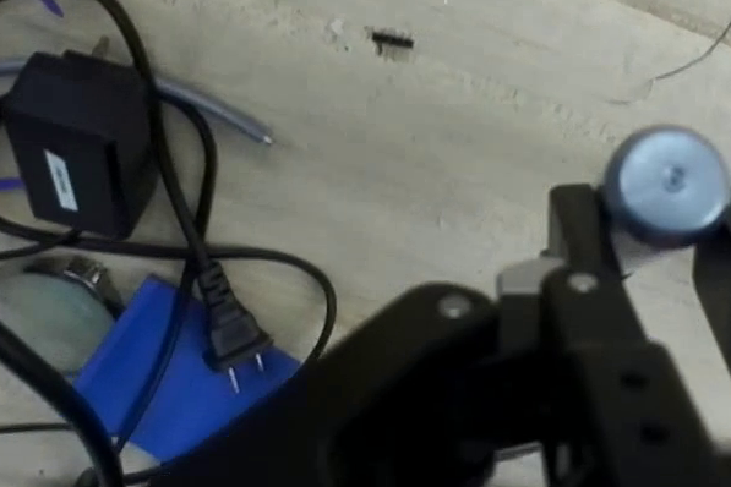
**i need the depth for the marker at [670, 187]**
around 0.155 m

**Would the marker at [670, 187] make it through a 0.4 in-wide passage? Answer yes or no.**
no

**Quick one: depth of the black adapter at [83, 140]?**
around 0.297 m

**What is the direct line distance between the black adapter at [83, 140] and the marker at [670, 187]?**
around 0.219 m

